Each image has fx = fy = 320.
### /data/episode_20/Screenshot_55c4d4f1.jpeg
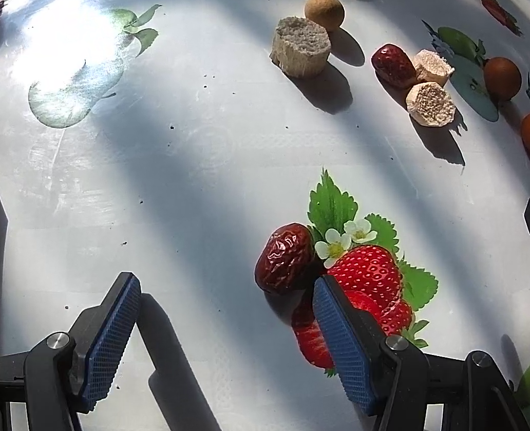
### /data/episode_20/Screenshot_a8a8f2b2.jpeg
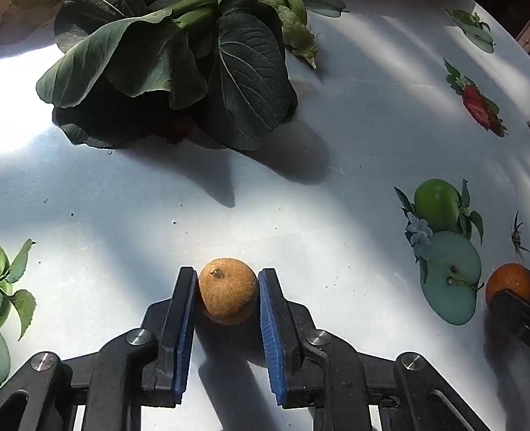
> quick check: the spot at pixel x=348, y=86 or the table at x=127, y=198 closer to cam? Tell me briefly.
It's the table at x=127, y=198.
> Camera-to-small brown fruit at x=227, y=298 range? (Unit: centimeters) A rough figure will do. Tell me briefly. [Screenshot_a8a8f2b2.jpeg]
11 centimeters from the camera.
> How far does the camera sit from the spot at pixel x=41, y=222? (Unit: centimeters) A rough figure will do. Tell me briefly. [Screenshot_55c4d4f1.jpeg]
Somewhere near 12 centimeters.
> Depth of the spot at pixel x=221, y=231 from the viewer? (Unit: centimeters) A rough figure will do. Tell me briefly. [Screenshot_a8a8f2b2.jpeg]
That's 14 centimeters.
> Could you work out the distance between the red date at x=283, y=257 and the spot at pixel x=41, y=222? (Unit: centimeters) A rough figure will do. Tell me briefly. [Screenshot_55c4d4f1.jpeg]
Approximately 11 centimeters.
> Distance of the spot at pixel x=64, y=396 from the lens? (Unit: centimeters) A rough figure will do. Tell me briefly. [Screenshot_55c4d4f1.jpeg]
The depth is 5 centimeters.
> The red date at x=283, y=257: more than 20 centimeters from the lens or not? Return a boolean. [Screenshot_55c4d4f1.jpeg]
False
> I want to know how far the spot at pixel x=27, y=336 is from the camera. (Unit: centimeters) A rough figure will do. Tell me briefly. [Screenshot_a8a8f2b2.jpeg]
It's about 10 centimeters away.
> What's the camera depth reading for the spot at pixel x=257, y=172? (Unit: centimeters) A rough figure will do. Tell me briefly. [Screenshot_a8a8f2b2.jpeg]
Depth: 16 centimeters.
